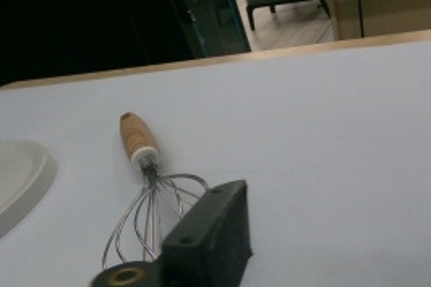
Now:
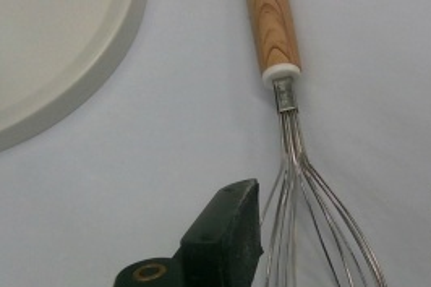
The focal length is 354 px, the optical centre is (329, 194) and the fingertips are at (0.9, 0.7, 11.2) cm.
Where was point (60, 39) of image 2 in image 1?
out of view
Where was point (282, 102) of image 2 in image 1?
[145, 165]
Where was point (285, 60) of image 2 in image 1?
[144, 146]
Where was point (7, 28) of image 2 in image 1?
out of view
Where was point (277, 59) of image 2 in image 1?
[138, 147]
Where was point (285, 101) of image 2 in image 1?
[147, 164]
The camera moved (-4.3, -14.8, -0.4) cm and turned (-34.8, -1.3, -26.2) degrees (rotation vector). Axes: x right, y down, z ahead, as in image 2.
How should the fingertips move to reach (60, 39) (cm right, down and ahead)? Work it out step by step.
Same point in image 1: out of view, so can't triangulate
Estimated depth ≈ 18.9 cm
Right of the camera ≈ -14.6 cm
Down from the camera ≈ -8.4 cm
Offset = (right, down, depth) − fingertips = (-14.6, -8.4, 18.9) − (0.9, 0.7, 11.2) = (-15.5, -9.1, 7.7) cm
Would the fingertips close on that exact spot? no
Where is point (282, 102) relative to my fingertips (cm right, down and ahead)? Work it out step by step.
Same point in image 1: (145, 165)
Lens distortion: small
Corrected for the turn = (145, 165) rotated by (34.8, 1.3, 26.2) degrees = (191, -211)
Disparity in y = -211 − 102 = -313 px
Pixels from centre = -211 − 194 = -405 px
Depth = (focal length × move down − pixels from centre × move ahead) / disparity = (354 × (-14.8) − (-405) × (-0.4)) / (-313) = (-5239.2 − 162) / (-313) = -5401.2 / (-313) = 17.3 cm
Right of the camera = (x − centre x) × depth / focal length = (282 − 329) × 17.3 / 354 = -2.3 cm
Down from the camera = (y − centre y) × depth / focal length = (102 − 194) × 17.3 / 354 = -4.5 cm
Offset = (right, down, depth) − fingertips = (-2.3, -4.5, 17.3) − (0.9, 0.7, 11.2) = (-3.2, -5.2, 6.1) cm
Would the fingertips close on that exact spot? no
